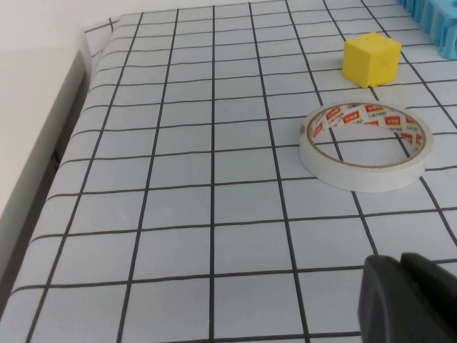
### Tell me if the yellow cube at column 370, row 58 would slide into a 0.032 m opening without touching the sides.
Nope

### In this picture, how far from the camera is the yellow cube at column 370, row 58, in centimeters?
40.7 cm

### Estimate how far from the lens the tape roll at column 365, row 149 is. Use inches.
14.0 in

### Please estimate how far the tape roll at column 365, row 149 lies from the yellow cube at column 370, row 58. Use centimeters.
10.4 cm

